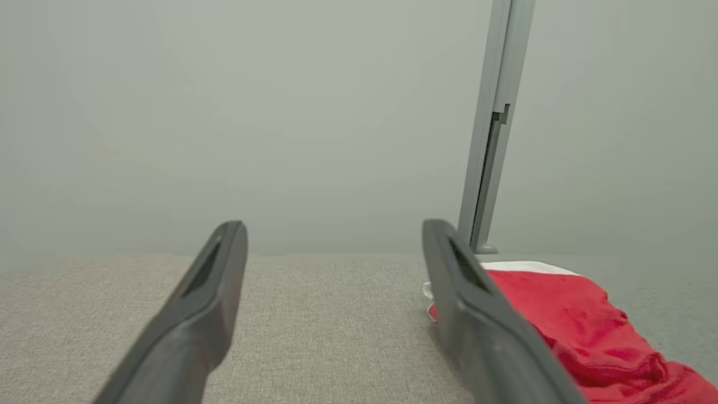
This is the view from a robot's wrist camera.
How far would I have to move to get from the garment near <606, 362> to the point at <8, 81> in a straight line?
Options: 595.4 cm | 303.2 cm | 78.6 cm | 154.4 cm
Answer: 78.6 cm
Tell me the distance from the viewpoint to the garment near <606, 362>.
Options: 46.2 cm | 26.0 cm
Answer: 26.0 cm
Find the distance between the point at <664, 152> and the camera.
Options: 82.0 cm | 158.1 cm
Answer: 82.0 cm
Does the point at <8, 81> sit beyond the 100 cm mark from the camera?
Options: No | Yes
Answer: No
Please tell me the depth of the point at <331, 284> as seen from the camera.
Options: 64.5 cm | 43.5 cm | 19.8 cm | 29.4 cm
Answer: 43.5 cm
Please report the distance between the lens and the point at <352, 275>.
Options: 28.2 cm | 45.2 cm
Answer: 45.2 cm
